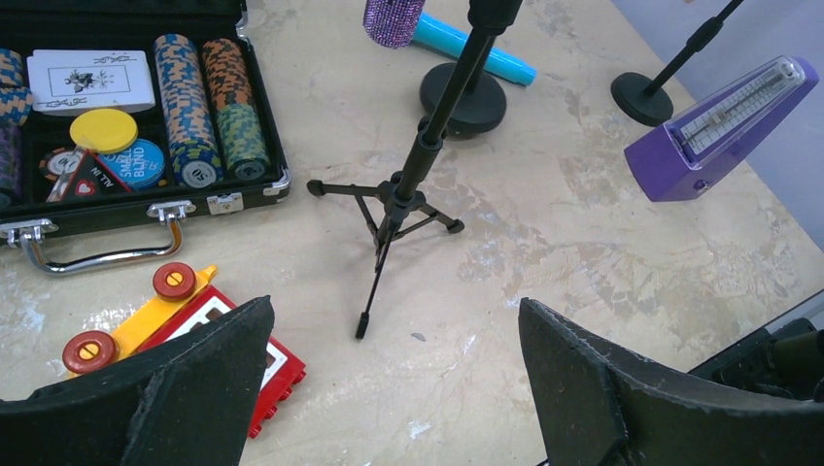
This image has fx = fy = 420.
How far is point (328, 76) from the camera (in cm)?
51.4
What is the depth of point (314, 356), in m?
0.354
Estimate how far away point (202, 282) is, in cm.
31.2
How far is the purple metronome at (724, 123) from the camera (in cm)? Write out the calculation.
Physical size ≈ 9.0 cm
Edge pixels: (707, 98), (746, 155)
Size in pixels = √((746 − 707)² + (155 − 98)²) = 69 px
Distance = focal length × physical size ÷ size in pixels = 420 × 9.0 ÷ 69 = 54.8 cm
